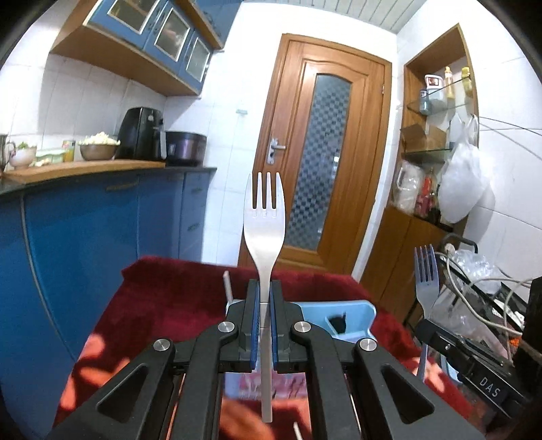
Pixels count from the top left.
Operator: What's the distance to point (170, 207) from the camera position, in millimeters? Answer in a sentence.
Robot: Seen from the camera, point (170, 207) lies at a depth of 937 millimeters.
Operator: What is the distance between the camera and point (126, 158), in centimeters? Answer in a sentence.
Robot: The camera is separated from point (126, 158) by 79.6 centimeters.
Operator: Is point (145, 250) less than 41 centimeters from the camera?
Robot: No
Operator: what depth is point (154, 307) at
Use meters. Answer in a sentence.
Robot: The camera is separated from point (154, 307) by 0.301 meters.
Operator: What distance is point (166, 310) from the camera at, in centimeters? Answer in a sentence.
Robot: In this image, the depth of point (166, 310) is roughly 30.6 centimeters.
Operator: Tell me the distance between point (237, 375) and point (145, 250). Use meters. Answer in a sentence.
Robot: From point (237, 375) to point (145, 250) it is 0.783 meters.
